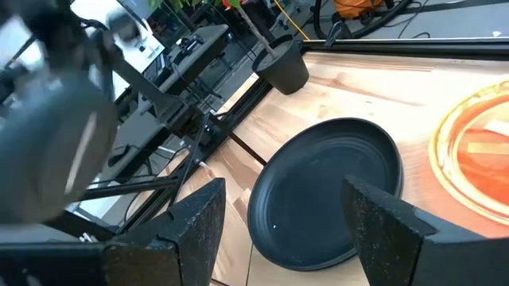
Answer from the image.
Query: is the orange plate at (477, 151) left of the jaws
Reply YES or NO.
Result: NO
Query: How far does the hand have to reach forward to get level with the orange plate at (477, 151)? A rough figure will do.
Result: 5 in
